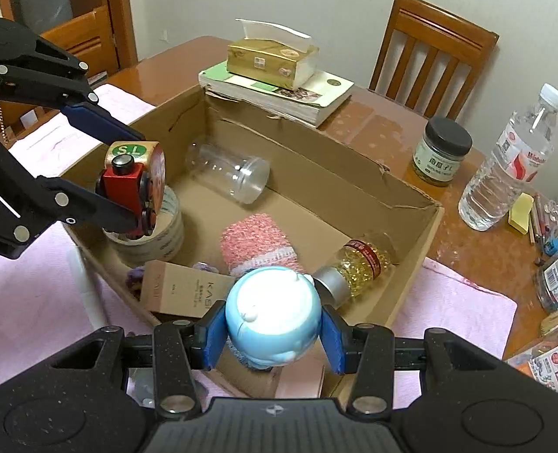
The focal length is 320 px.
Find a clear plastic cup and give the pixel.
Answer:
(229, 171)

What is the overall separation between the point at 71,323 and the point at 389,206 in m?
0.336

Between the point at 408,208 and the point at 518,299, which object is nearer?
the point at 408,208

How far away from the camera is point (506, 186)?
32.4 centimetres

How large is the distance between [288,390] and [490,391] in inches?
6.15

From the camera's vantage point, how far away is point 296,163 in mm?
345

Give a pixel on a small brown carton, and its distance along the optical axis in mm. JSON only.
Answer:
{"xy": [181, 285], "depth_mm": 252}

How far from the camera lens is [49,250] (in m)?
0.313

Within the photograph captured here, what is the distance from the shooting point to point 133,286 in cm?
27.2

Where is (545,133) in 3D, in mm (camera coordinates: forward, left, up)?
(264, -299, 107)

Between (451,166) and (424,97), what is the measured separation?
0.828 meters

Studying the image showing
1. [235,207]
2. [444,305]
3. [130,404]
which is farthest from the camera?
[235,207]

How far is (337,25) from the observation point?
3.673 feet

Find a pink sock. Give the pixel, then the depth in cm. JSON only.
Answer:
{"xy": [255, 241], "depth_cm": 30.4}

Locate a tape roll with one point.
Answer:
[155,232]

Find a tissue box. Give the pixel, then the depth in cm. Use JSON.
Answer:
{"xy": [273, 62], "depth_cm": 47.7}

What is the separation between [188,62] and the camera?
599mm

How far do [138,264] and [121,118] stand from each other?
0.964 ft

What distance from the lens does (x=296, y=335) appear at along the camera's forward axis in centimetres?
12.3

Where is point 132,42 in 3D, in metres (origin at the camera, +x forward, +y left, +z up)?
(1.790, 0.982, 1.258)

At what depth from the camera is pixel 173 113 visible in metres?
0.333

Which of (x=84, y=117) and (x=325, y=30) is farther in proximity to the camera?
(x=325, y=30)
